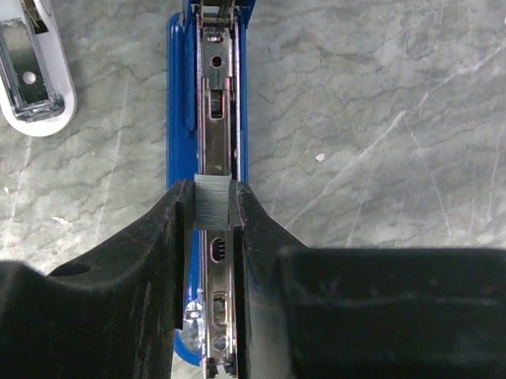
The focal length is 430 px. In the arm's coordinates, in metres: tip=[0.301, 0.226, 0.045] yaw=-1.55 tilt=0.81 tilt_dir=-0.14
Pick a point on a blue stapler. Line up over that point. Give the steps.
Blue stapler: pixel (178, 104)
Spot straight below the gripper: (212, 194)
Gap right in the image ≈ -0.010 m
Gap up in the image ≈ 0.032 m
Image right, in the arm's axes = (cos(yaw), sin(yaw)) = (cos(-1.55), sin(-1.55)) = (0.021, -1.000)
Image up, in the arm's axes = (-sin(yaw), cos(yaw)) = (1.000, 0.021)
Move = gap right × image right + gap up × image up = -0.010 × (0.021, -1.000) + 0.032 × (1.000, 0.021) = (0.032, 0.011) m
Goal = tip + move = (0.301, 0.226) + (0.032, 0.011) = (0.333, 0.237) m
Length of the move = √(0.032² + 0.011²) = 0.034 m
Lined up already (within 0.02 m)? 0.034 ≥ 0.02, so no
